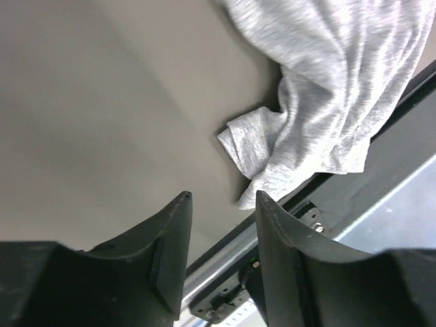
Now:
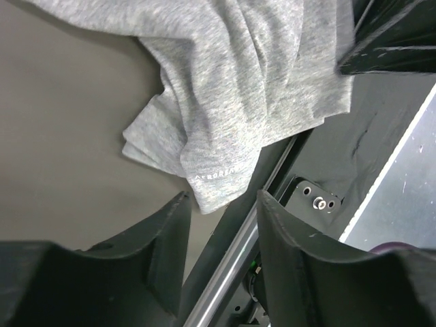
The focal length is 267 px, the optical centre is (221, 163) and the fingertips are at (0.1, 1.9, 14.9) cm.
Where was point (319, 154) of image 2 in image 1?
[330, 193]
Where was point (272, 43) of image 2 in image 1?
[354, 106]
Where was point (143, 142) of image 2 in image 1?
[241, 138]
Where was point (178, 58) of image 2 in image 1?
[301, 93]
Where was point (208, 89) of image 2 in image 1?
[315, 128]
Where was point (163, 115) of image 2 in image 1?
[263, 125]
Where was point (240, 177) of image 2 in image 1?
[283, 192]
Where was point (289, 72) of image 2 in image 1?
[352, 130]
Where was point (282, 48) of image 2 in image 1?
[358, 113]
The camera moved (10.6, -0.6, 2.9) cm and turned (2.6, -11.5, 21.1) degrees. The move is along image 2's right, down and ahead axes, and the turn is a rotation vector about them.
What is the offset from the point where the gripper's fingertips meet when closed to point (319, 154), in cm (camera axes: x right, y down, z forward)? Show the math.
In image 1: (330, 193)
Lens distortion: small
Corrected for the turn = (330, 193) rotated by (-2.6, 11.5, -21.1) degrees = (405, 152)
Shift in x = 405 - 319 = 86 px
Pixels from centre = 405 - 221 = 184 px
Depth = (focal length * move right - pixels from centre * move ahead) / shift = (267 * 10.6 - 184 * 2.9) / 86 = (2830.2 - 533.6) / 86 = 2296.6 / 86 = 26.7 cm
Right of the camera = (x - centre x) * depth / focal length = (319 - 221) * 26.7 / 267 = 9.8 cm
Down from the camera = (y - centre y) * depth / focal length = (154 - 163) * 26.7 / 267 = -0.9 cm
Offset = (right, down, depth) - fingertips = (9.8, -0.9, 26.7) - (0.1, 1.9, 14.9) = (9.7, -2.8, 11.8) cm
Would the fingertips close on that exact spot? no
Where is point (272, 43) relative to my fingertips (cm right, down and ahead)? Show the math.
In image 1: (354, 106)
Lens distortion: small
Corrected for the turn = (354, 106) rotated by (-2.6, 11.5, -21.1) degrees = (393, 53)
Shift in x = 393 - 272 = 121 px
Pixels from centre = 393 - 221 = 172 px
Depth = (focal length * move right - pixels from centre * move ahead) / shift = (267 * 10.6 - 172 * 2.9) / 121 = (2830.2 - 498.8) / 121 = 2331.4 / 121 = 19.3 cm
Right of the camera = (x - centre x) * depth / focal length = (272 - 221) * 19.3 / 267 = 3.7 cm
Down from the camera = (y - centre y) * depth / focal length = (43 - 163) * 19.3 / 267 = -8.7 cm
Offset = (right, down, depth) - fingertips = (3.7, -8.7, 19.3) - (0.1, 1.9, 14.9) = (3.6, -10.6, 4.4) cm
Would the fingertips close on that exact spot? no
